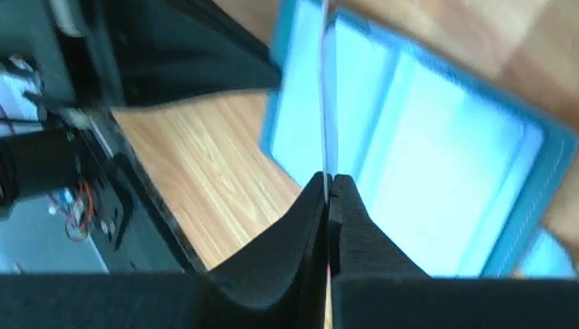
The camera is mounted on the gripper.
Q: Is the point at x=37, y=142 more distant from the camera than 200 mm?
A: yes
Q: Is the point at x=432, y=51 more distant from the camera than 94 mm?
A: yes
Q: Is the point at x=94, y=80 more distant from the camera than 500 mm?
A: no
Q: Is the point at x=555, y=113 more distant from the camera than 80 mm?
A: yes
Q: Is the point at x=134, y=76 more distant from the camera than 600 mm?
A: no
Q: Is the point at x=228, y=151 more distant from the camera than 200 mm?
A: yes
